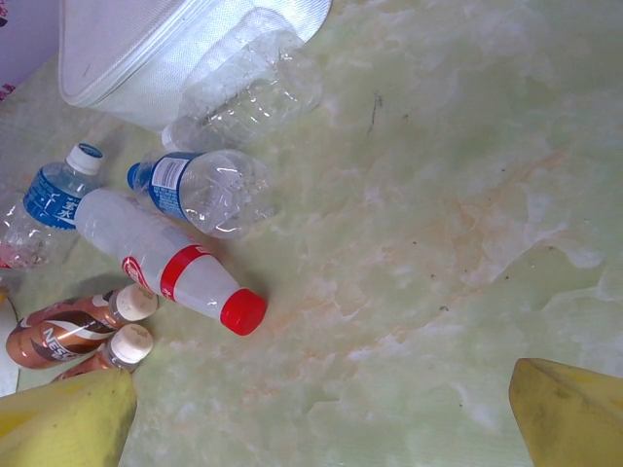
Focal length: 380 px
Operator: Is the gripper going to be short of the red cap at (243, 311) even after moving 14 inches in the direction it points? (yes/no)
Robot: No.
Operator: How far apart sideways are the gripper tips and the blue-capped bottle at (40, 237), and in what direction?
Robot: 12.0 inches left.
Operator: Tell me whether the red cap at (243, 311) is left or right of the end effector.
Robot: Left, judging by the image.
Operator: How far forward must the end effector still travel before its fingertips come level with the blue-capped bottle at (40, 237)?
Robot: Approximately 12.0 inches.
